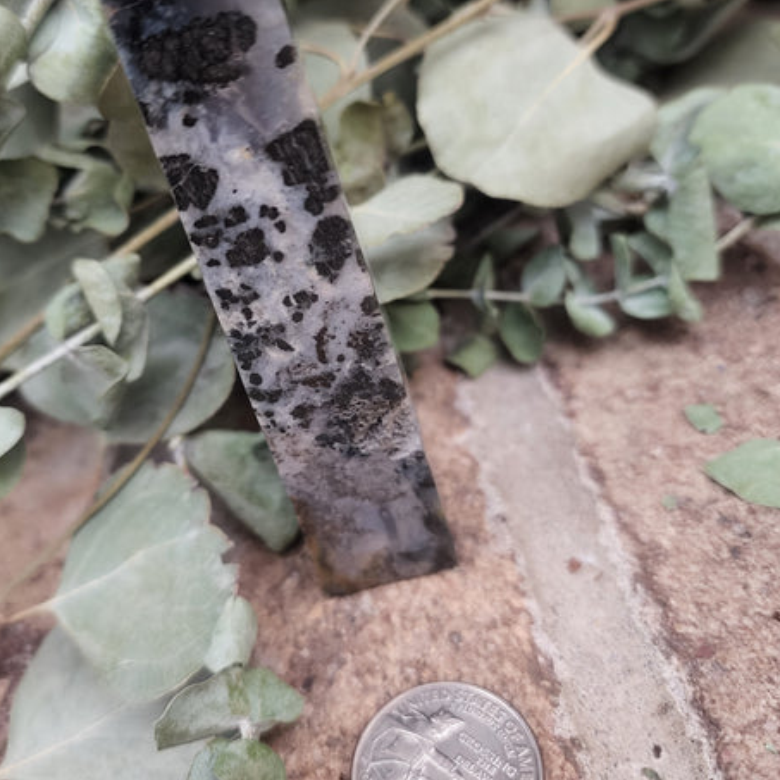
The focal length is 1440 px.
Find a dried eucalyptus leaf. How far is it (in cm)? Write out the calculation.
Position in the image: (147, 584)
Edge pixels: (126, 701), (167, 465)
Size in the image = √((167 − 126)² + (701 − 465)²) = 240 px
True size ≈ 3.2 cm
Distance = focal length × true size ÷ size in the image = 1440 × 3.2 ÷ 240 = 19.2 cm
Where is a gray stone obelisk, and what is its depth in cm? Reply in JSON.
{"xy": [259, 202], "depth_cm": 16.5}
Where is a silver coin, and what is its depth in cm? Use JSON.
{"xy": [446, 779], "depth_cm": 18.3}
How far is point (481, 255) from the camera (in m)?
0.251
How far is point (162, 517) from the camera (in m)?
0.199
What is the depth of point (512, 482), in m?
0.218
